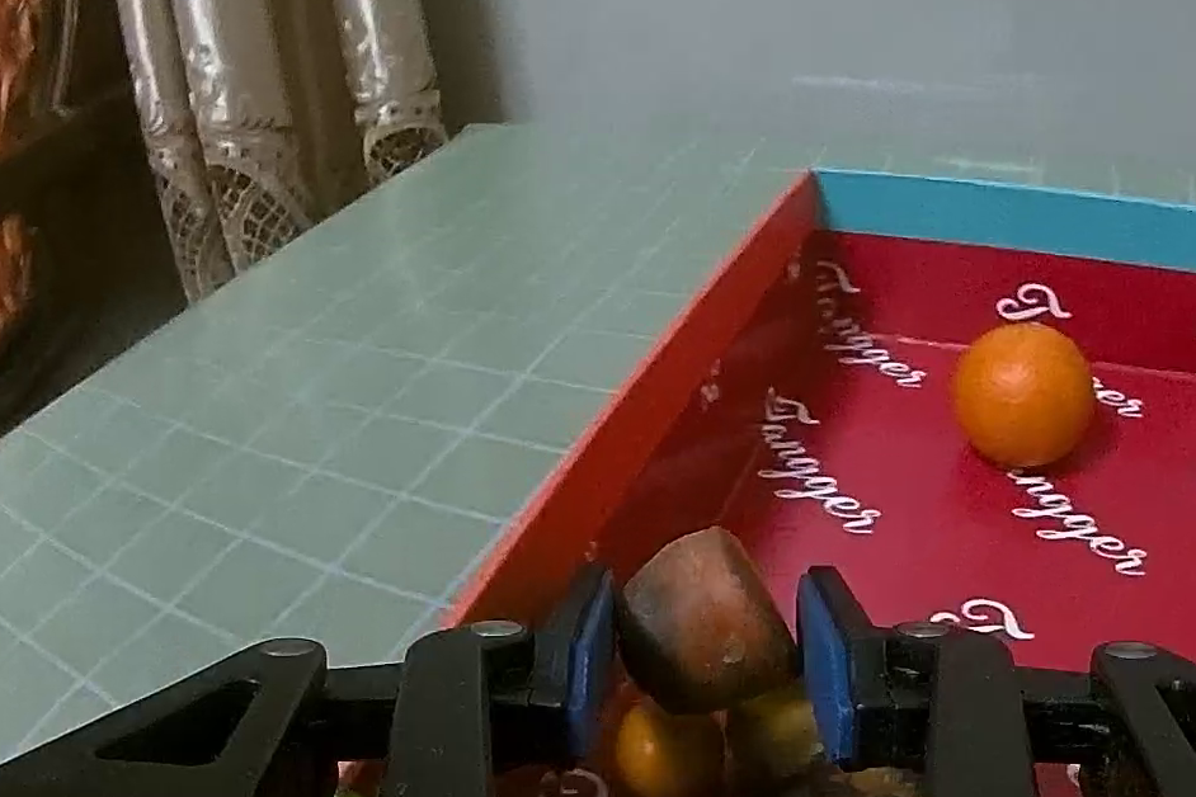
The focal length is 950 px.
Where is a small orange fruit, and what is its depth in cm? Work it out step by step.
Pixel: (1023, 396)
Opposite edges: (1013, 323), (1031, 467)
Size in the image = √((1031 − 1013)² + (467 − 323)²) = 145 px
Real size ≈ 3.8 cm
Distance from the camera = focal length × real size / size in the image = 950 × 3.8 / 145 = 24.9 cm
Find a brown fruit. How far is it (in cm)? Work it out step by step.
Pixel: (706, 644)
Opposite edges: (655, 554), (737, 704)
Size in the image = √((737 − 655)² + (704 − 554)²) = 171 px
Real size ≈ 2.5 cm
Distance from the camera = focal length × real size / size in the image = 950 × 2.5 / 171 = 13.9 cm
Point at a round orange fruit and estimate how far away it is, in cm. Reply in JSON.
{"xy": [671, 758], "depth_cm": 15.7}
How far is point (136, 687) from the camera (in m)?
0.198
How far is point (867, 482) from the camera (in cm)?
24.9
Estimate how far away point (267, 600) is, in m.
0.226
